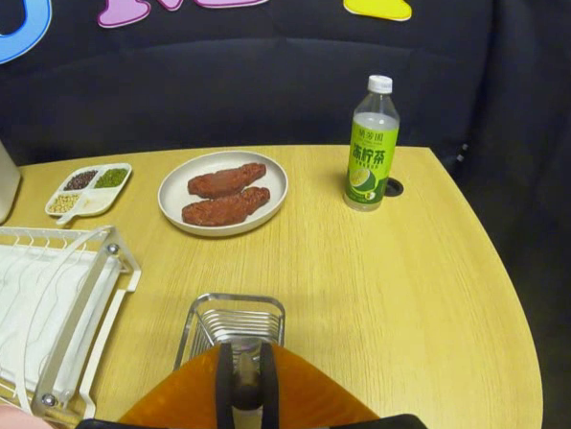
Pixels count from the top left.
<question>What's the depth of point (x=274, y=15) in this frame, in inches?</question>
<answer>19.5 in.</answer>
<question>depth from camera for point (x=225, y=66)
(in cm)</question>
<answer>56.2 cm.</answer>
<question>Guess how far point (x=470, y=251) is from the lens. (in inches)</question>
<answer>15.2 in.</answer>
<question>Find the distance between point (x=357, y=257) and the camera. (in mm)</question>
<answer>387 mm.</answer>
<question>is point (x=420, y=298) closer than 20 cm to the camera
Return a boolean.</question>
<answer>False</answer>
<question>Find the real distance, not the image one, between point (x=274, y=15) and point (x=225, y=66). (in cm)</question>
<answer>15.9 cm.</answer>
